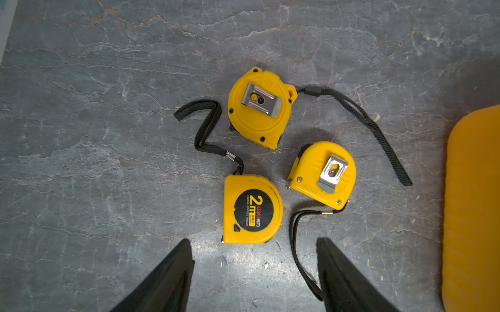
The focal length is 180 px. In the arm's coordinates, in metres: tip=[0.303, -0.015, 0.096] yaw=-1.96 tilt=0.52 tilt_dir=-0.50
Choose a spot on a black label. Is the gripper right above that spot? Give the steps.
Black label: pixel (254, 209)
Where the gripper would land: (247, 214)
Offset right in the picture: about 0.006 m
Offset up in the picture: about 0.004 m
Picture right, in the arm's axes = (cos(yaw), sin(yaw)) = (cos(-1.96), sin(-1.96)) = (-0.379, -0.925)
Picture up, in the arm's axes = (-sin(yaw), cos(yaw)) = (0.925, -0.379)
Move = offset right * picture right + offset up * picture up = 0.006 * (-0.379, -0.925) + 0.004 * (0.925, -0.379) = (0.001, -0.007) m
Target = tip + move = (0.303, -0.015) + (0.001, -0.007) = (0.304, -0.022) m
Length of the move = sqrt(0.001^2 + (-0.007)^2) = 0.007 m
Lined up (within 0.02 m)? 0.007 < 0.02, so yes
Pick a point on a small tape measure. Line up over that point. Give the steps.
Small tape measure: pixel (262, 98)
Where the gripper would land: (247, 214)
Offset right in the picture: about 0.013 m
Offset up in the picture: about 0.097 m
Picture right, in the arm's axes = (cos(yaw), sin(yaw)) = (cos(-1.96), sin(-1.96)) = (-0.379, -0.925)
Picture up, in the arm's axes = (-sin(yaw), cos(yaw)) = (0.925, -0.379)
Move = offset right * picture right + offset up * picture up = 0.013 * (-0.379, -0.925) + 0.097 * (0.925, -0.379) = (0.085, -0.049) m
Target = tip + move = (0.303, -0.015) + (0.085, -0.049) = (0.388, -0.064) m
Length of the move = sqrt(0.085^2 + (-0.049)^2) = 0.098 m
Lined up already (within 0.02 m)? 0.098 >= 0.02, so no
